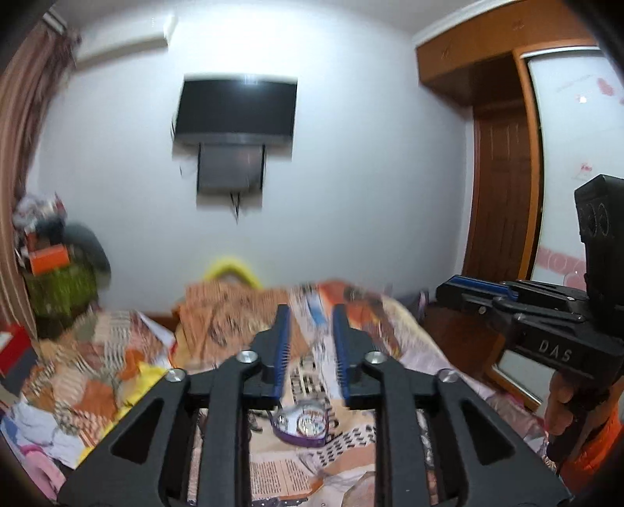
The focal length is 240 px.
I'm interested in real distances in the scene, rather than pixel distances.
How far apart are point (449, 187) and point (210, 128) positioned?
1953 millimetres

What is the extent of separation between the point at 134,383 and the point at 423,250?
2113 mm

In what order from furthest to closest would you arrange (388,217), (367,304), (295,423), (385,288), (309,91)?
(385,288) → (388,217) → (309,91) → (367,304) → (295,423)

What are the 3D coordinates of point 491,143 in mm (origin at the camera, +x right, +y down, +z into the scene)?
(1605, -961, 1537)

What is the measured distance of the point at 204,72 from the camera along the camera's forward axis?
110.7 centimetres

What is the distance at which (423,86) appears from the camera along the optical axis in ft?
5.123

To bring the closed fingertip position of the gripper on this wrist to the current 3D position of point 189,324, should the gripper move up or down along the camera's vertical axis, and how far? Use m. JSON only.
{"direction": "down", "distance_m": 0.179}

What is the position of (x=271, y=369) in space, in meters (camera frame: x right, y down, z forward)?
(-0.014, 0.040, 0.074)

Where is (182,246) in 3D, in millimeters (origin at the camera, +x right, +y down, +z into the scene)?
(-819, -27, 1351)

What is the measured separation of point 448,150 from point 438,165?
21.7 cm

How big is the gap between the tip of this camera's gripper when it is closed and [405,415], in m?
0.085

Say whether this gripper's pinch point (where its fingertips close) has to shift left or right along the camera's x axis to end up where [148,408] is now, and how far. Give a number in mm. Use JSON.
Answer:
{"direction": "left", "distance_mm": 49}

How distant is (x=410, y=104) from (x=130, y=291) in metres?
2.542

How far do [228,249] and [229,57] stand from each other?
130.6 cm

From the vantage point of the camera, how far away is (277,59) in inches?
48.07

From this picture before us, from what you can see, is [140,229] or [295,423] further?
[140,229]

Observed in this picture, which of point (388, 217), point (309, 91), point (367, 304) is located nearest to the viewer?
point (367, 304)

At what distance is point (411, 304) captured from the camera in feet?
5.447

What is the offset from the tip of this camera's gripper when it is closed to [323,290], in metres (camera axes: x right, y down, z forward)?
(0.045, 0.126, 0.831)

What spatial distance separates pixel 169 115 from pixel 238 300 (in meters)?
1.261

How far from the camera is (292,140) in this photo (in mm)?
1345

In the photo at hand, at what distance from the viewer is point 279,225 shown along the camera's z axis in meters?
1.507

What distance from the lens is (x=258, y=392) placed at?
6.6 centimetres

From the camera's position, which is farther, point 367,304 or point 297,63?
point 297,63

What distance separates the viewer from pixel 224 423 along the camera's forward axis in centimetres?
4.9

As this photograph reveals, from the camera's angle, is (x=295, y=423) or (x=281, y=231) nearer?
(x=295, y=423)

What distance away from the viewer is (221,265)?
1.431m
